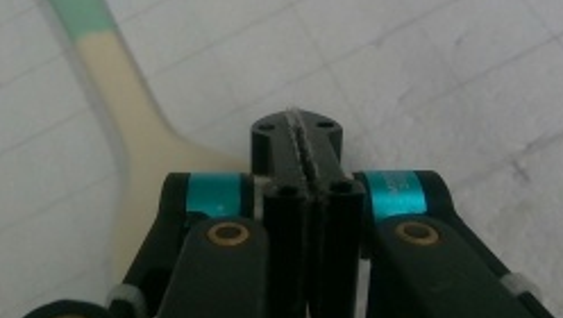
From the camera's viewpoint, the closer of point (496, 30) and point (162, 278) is point (162, 278).
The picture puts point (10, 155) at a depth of 12cm.
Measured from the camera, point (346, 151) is 11cm away.
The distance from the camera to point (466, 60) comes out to 12cm.
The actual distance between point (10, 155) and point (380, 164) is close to 9cm.
